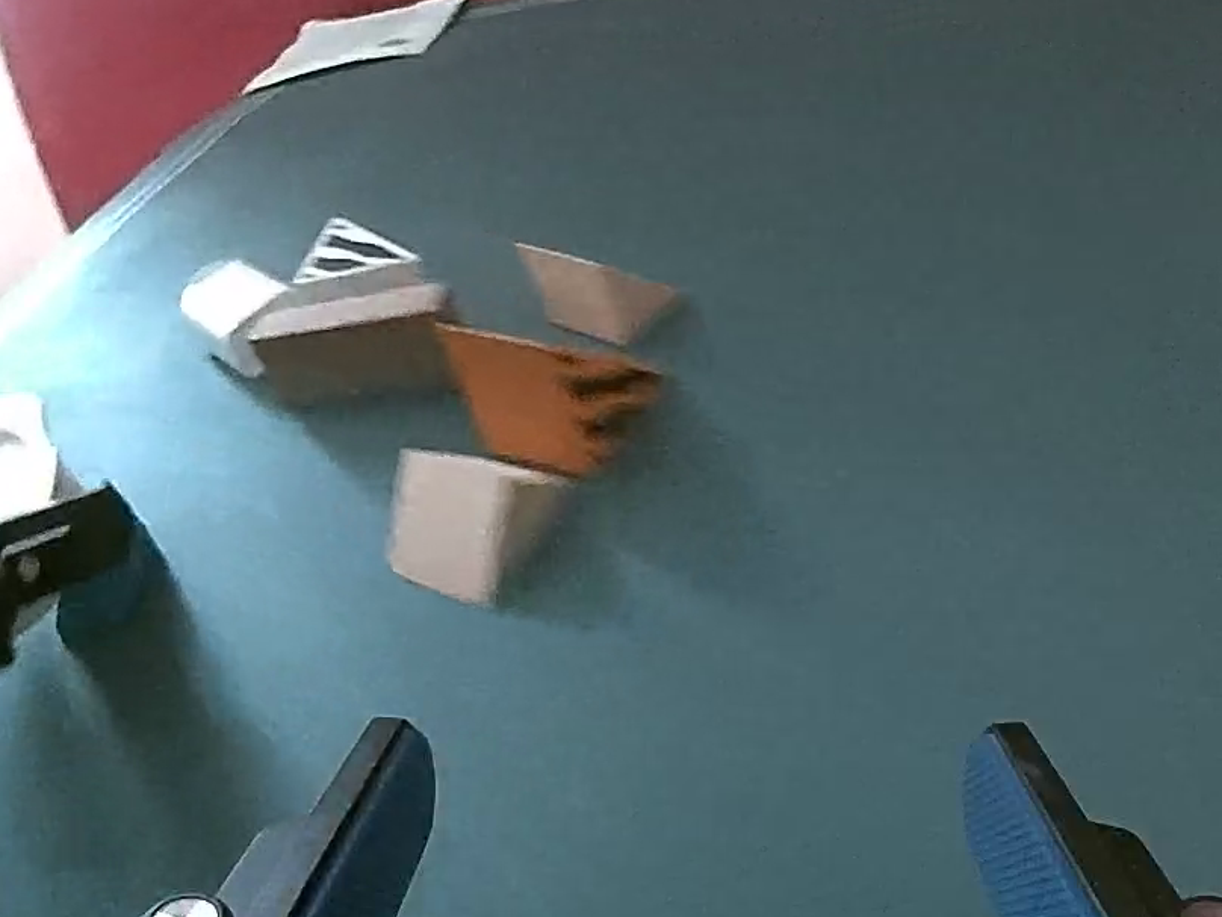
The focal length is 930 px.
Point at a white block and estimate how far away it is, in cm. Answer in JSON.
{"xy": [466, 521], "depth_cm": 19.8}
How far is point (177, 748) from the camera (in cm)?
17.8
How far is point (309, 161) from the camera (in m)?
0.411
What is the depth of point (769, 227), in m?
0.283
